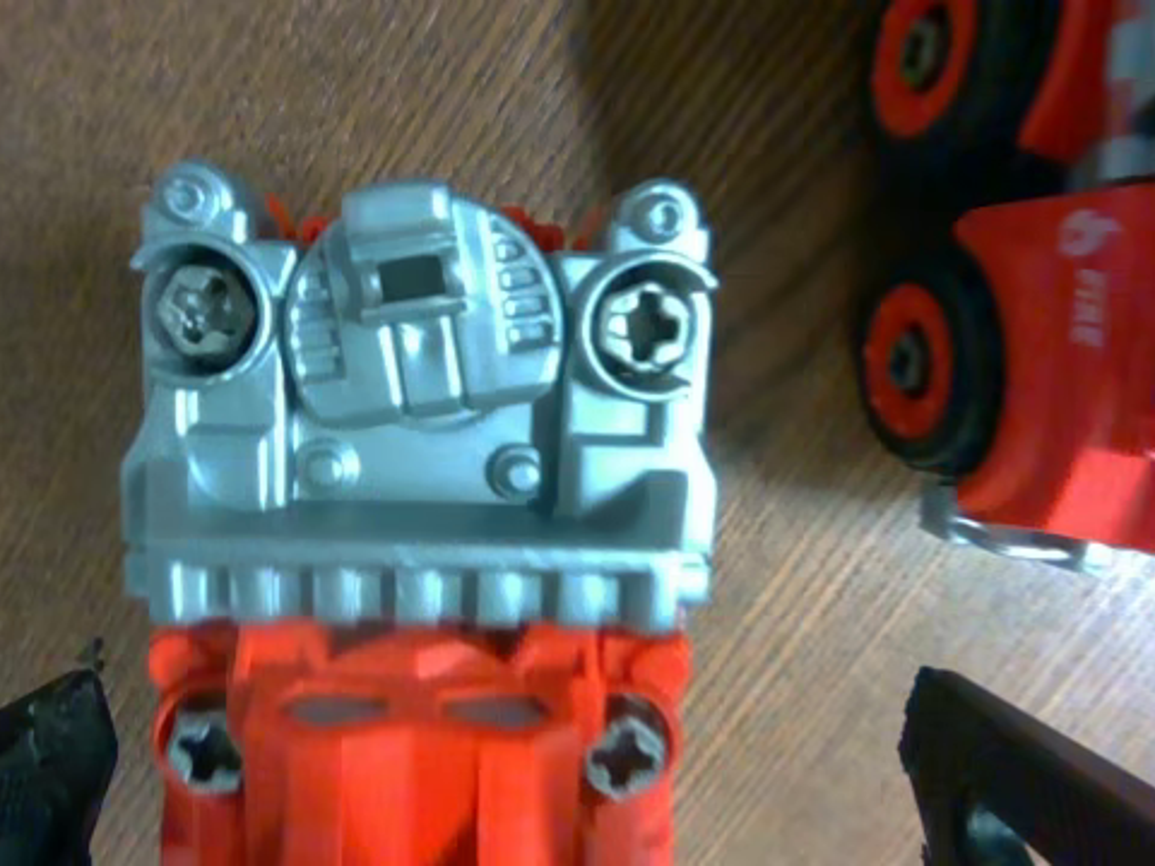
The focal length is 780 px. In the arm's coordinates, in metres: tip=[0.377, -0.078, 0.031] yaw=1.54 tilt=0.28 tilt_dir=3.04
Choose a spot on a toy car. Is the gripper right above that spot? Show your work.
Toy car: pixel (1059, 345)
Spot straight below the gripper: (486, 717)
Error right in the picture ~ 0.067 m
Error up in the picture ~ 0.045 m
Picture right, in the arm's axes = (cos(yaw), sin(yaw)) = (cos(1.54), sin(1.54)) = (0.031, 1.000)
Picture up, in the arm's axes = (-sin(yaw), cos(yaw)) = (-1.000, 0.031)
Move = error right * picture right + error up * picture up = 0.067 * (0.031, 1.000) + 0.045 * (-1.000, 0.031) = (-0.043, 0.068) m
Goal = tip + move = (0.377, -0.078) + (-0.043, 0.068) = (0.334, -0.010) m
Distance to move = sqrt((-0.043)**2 + 0.068**2) = 0.080 m
Lined up (within 0.02 m)? 0.080 >= 0.02, so no
